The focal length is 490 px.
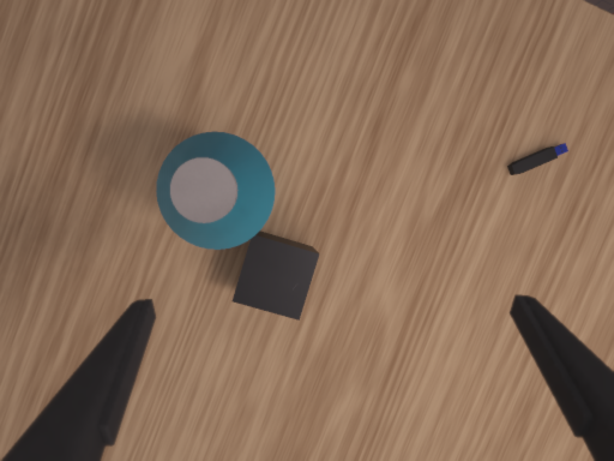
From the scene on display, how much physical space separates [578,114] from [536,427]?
29.5 cm

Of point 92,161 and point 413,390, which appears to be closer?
point 92,161

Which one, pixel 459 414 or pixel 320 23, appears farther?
pixel 459 414

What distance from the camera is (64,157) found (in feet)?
1.34

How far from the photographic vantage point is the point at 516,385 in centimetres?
45.8

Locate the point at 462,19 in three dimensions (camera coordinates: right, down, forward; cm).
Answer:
(13.6, -18.5, 42.7)

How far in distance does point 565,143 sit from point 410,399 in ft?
0.89

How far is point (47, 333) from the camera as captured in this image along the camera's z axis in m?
0.42

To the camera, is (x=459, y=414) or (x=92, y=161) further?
(x=459, y=414)

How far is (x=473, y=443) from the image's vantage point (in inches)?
18.05

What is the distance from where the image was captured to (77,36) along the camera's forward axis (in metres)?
0.40

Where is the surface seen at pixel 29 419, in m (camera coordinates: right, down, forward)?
(-0.240, 0.163, 0.421)

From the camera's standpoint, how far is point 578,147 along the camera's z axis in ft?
1.46

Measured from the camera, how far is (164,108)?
41.1 cm

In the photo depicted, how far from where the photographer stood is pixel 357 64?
423mm

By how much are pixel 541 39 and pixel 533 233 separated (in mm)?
174

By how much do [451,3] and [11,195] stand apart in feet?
1.34

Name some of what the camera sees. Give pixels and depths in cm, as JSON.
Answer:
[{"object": "bottle", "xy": [215, 190], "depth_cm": 22.4}, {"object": "block", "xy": [276, 275], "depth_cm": 37.6}, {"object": "plug", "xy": [536, 159], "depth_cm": 43.2}]
